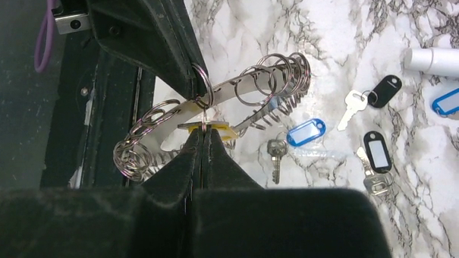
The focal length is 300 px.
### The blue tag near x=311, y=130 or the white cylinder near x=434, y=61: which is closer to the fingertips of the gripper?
The blue tag

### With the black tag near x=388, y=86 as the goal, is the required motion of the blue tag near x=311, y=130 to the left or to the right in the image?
Right

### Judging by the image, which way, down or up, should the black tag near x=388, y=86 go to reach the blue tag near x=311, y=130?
Down

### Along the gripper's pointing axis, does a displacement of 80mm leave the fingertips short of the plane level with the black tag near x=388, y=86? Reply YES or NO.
YES

